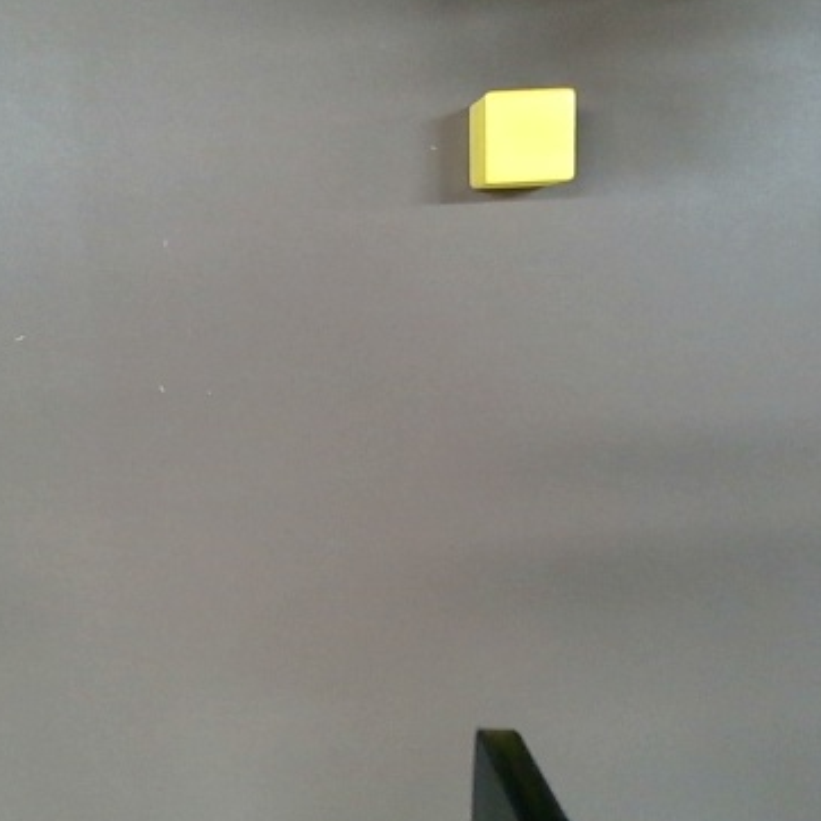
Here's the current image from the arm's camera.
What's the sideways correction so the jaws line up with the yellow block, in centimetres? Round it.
Right: 15 centimeters.

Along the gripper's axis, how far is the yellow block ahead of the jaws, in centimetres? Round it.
About 34 centimeters.

